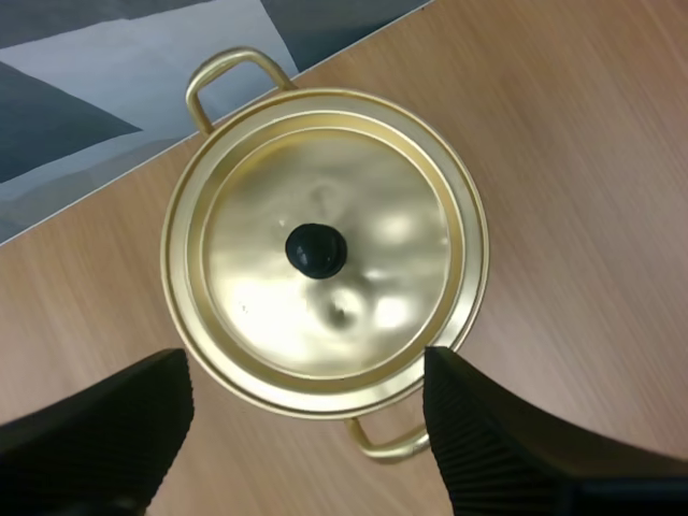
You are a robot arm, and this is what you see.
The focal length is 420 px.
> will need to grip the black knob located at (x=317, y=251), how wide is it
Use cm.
About 3.0 centimeters, judging by the image.
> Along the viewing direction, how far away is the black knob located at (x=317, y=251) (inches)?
The camera is 7.4 inches from the black knob located at (x=317, y=251).
